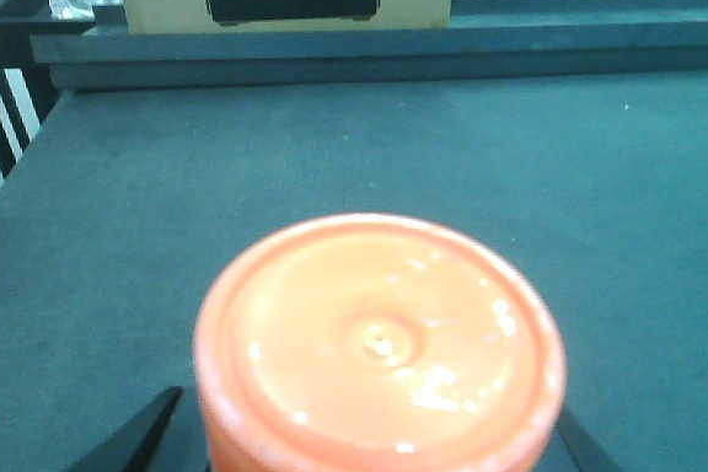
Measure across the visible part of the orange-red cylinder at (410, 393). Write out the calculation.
True size ≈ 5.1 cm
Edges: (199, 393), (564, 393)
Size in the image = 564 - 199 = 365 px
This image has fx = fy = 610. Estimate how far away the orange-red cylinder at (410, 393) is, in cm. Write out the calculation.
Distance from the camera = focal length × true size / size in the image = 610 × 5.1 / 365 = 8.5 cm
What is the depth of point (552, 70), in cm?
95.3
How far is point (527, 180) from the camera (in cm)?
72.8
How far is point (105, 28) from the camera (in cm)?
107.7
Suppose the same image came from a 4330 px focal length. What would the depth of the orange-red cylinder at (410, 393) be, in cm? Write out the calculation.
Distance from the camera = focal length × true size / size in the image = 4330 × 5.1 / 365 = 60.5 cm
